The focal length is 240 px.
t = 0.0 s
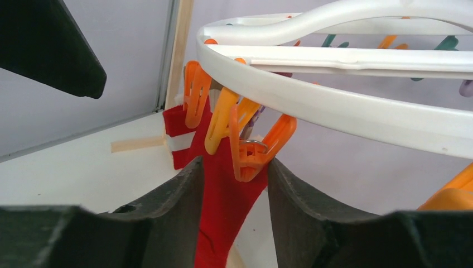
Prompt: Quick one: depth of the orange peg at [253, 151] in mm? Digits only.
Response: 142

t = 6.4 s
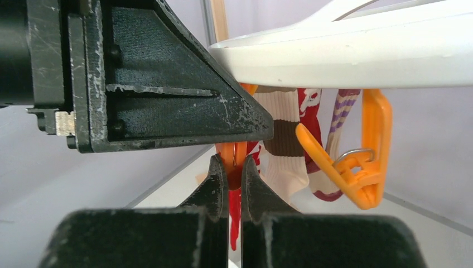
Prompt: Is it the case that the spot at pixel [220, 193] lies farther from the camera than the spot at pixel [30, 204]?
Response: no

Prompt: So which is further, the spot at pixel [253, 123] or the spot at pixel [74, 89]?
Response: spot at pixel [253, 123]

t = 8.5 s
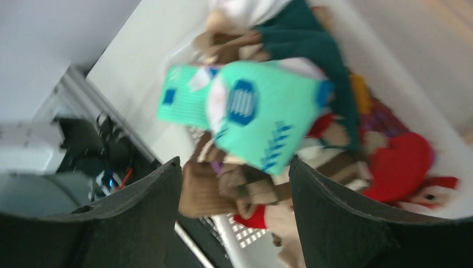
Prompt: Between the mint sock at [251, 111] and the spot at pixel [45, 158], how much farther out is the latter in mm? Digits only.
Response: 89

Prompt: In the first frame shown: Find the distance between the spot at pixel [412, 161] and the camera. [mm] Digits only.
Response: 452

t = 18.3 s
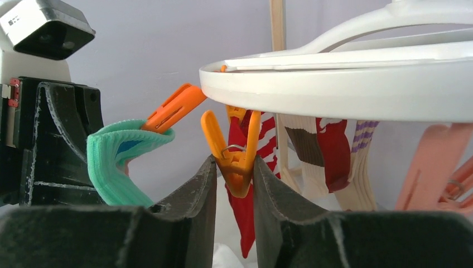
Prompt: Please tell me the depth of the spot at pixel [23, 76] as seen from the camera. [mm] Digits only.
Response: 176

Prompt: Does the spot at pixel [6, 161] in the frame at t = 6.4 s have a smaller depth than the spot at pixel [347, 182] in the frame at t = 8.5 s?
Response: no

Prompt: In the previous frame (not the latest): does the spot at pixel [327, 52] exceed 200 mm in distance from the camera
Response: yes

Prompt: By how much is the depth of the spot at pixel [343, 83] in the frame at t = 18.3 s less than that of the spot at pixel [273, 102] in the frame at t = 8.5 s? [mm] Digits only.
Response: 126

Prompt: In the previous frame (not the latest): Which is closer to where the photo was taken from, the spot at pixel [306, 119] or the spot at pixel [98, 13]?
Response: spot at pixel [306, 119]

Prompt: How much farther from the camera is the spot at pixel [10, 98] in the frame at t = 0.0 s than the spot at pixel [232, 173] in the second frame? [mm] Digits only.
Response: 370

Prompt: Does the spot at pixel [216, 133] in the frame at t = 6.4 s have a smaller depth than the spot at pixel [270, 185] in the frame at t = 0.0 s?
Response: yes

